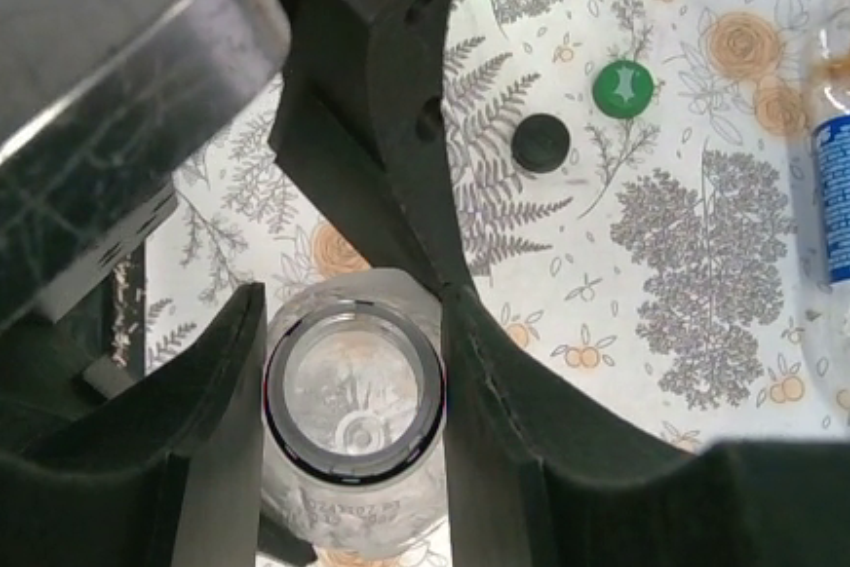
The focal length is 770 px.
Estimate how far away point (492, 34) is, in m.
0.428
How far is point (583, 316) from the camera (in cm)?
38.4
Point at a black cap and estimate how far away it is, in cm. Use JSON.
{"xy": [539, 141], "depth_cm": 39.9}
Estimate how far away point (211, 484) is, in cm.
8.3
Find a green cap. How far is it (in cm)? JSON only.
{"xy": [622, 86], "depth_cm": 39.7}
